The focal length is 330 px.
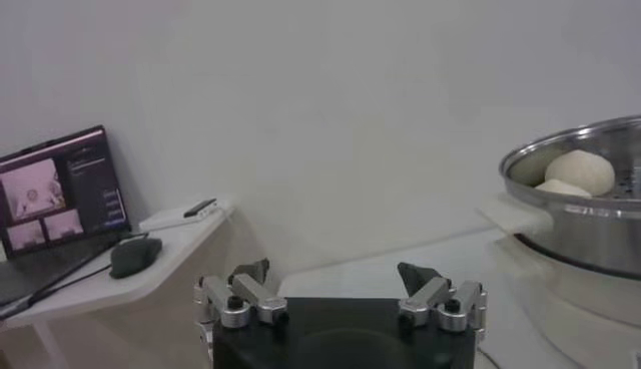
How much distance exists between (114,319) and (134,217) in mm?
321

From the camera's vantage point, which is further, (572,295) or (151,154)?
(151,154)

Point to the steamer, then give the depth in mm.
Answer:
[591,215], 287 mm

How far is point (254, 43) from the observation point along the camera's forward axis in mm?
675

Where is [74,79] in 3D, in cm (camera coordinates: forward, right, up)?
(74.0, -56.2, 24.1)

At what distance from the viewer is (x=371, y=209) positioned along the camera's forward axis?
72.8cm

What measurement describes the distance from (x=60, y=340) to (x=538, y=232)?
119.8 cm

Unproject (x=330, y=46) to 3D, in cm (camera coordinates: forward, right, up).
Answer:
(65.9, 1.6, 27.9)

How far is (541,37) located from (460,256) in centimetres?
43.9

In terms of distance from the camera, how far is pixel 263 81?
2.268 feet

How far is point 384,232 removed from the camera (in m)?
0.74

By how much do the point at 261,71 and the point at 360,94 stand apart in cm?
21.0

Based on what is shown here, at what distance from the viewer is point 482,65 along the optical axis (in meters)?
0.64

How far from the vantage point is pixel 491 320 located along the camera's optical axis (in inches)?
18.66

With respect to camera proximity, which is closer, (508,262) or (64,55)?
(508,262)

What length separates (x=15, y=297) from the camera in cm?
52.5

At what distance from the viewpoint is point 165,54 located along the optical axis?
70.2 centimetres

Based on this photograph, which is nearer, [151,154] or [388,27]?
[388,27]
